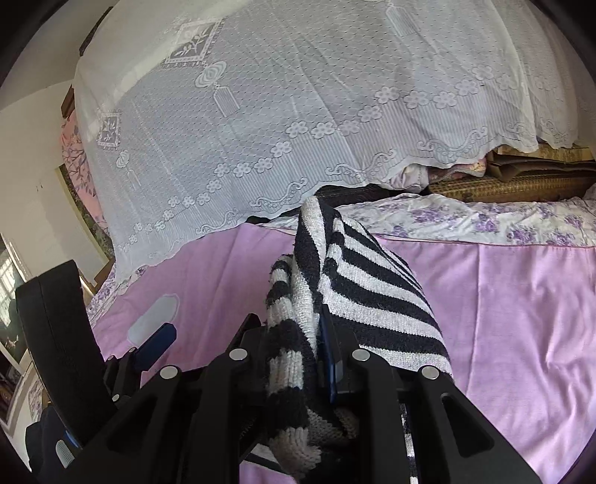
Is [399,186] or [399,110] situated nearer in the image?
[399,110]

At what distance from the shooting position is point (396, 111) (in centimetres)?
37.4

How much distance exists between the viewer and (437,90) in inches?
11.89

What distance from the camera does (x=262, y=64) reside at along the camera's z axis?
0.384 m

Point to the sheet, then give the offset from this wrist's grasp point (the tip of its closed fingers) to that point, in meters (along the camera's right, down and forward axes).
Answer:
(484,220), offset (0.307, -0.092, 0.157)

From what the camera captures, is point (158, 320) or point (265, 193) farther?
point (265, 193)

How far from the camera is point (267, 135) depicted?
49.3 centimetres

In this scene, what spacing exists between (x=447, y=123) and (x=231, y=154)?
51.4 centimetres

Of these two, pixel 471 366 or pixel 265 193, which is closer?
pixel 471 366

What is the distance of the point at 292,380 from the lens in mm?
70

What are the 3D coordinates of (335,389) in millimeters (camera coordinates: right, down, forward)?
(12, 46, 67)

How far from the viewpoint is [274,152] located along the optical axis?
51.5cm

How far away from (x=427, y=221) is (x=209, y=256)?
483 mm

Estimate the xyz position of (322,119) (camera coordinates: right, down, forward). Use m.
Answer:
(0.052, -0.298, 0.446)

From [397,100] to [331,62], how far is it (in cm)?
15.9

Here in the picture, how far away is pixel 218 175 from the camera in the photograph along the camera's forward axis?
0.579 m

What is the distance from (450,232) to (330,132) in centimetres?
32.8

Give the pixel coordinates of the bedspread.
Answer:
[522, 317]

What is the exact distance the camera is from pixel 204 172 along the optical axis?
0.580 metres
